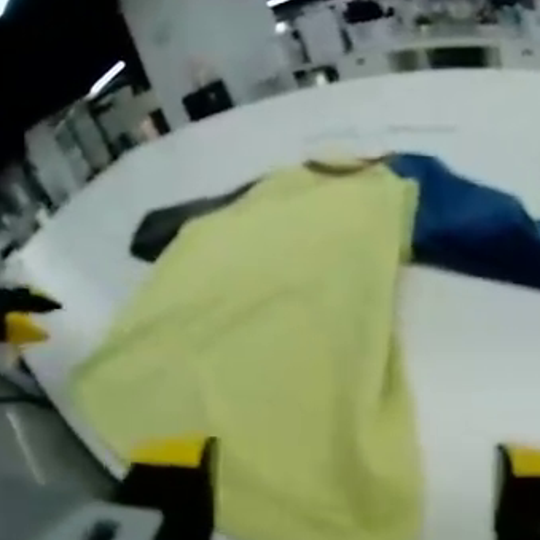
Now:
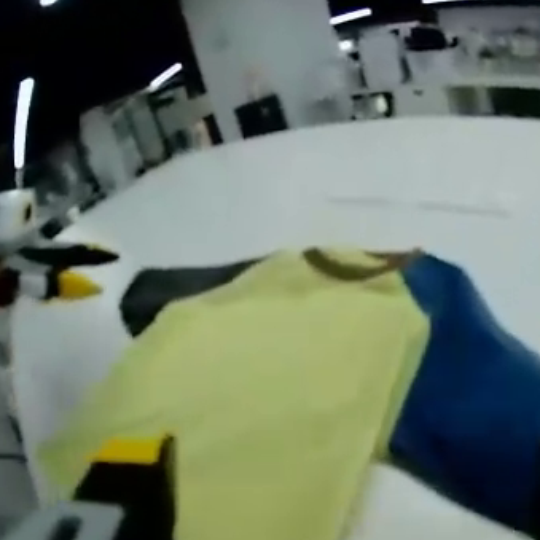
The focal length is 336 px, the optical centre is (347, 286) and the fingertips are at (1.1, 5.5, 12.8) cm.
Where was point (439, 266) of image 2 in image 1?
[414, 157]
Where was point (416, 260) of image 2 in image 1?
[394, 157]
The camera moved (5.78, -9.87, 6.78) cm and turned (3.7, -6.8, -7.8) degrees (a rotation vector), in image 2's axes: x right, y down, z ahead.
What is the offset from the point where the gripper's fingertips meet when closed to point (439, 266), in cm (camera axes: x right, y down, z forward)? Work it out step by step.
Same point in image 1: (414, 157)
Lens distortion: too large to triangulate
Depth: about 30.1 cm
Right of the camera: about 8.5 cm
Down from the camera: about -1.9 cm
Offset = (right, down, depth) - fingertips = (8.5, -1.9, 30.1) - (1.1, 5.5, 12.8) = (7.4, -7.4, 17.3) cm
Is that point where the fingertips would close? no
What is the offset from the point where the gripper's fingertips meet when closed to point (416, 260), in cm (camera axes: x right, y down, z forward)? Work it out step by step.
Same point in image 1: (394, 157)
Lens distortion: too large to triangulate
Depth: about 31.7 cm
Right of the camera = (x - centre x) * depth / focal length = (416 - 347) * 31.7 / 336 = 6.5 cm
Down from the camera = (y - centre y) * depth / focal length = (260 - 286) * 31.7 / 336 = -2.5 cm
Offset = (right, down, depth) - fingertips = (6.5, -2.5, 31.7) - (1.1, 5.5, 12.8) = (5.4, -8.0, 18.9) cm
Is that point where the fingertips would close? no
